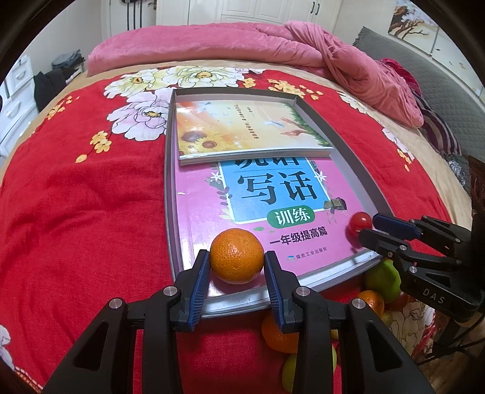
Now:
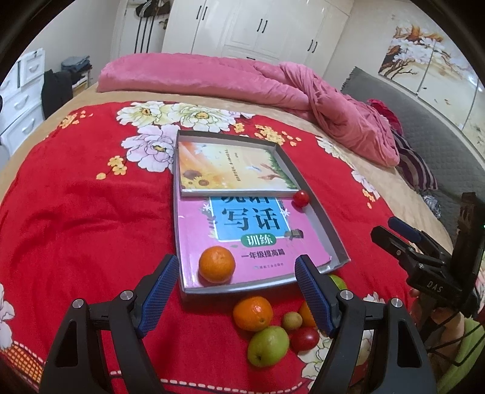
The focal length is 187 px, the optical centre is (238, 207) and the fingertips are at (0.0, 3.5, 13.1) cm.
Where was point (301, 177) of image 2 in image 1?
[333, 131]
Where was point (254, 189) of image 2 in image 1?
[278, 147]
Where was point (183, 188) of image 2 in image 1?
[181, 154]
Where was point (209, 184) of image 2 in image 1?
[217, 145]
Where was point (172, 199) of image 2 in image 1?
[167, 171]
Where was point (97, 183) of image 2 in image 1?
[76, 167]
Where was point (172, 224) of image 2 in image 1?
[168, 205]
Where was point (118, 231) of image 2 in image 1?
[102, 224]
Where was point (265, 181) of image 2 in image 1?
[290, 138]
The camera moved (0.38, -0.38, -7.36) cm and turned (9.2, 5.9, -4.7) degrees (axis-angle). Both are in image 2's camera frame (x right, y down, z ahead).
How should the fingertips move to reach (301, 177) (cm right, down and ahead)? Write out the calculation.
In image 1: (333, 131)
Lens distortion: too large to triangulate
Depth by eye: about 33.9 cm
Right of the camera: about 11.8 cm
Down from the camera: about -5.8 cm
Offset = (right, down, depth) - fingertips = (11.8, -5.8, 33.9) - (0.0, 3.5, 13.1) = (11.8, -9.3, 20.8) cm
Between the fingers? no
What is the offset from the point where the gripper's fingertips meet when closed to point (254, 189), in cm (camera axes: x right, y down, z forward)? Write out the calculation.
In image 1: (278, 147)
Lens distortion: small
Corrected for the turn = (278, 147) rotated by (-9.2, -5.9, 4.7) degrees = (260, 182)
Disparity in y = 182 - 189 = -7 px, too small to triangulate
Depth by eye: about 29.5 cm
Right of the camera = (x - centre x) * depth / focal length = (254 - 238) * 29.5 / 187 = 2.5 cm
Down from the camera = (y - centre y) * depth / focal length = (189 - 207) * 29.5 / 187 = -2.8 cm
Offset = (right, down, depth) - fingertips = (2.5, -2.8, 29.5) - (0.0, 3.5, 13.1) = (2.5, -6.3, 16.4) cm
Between the fingers? no
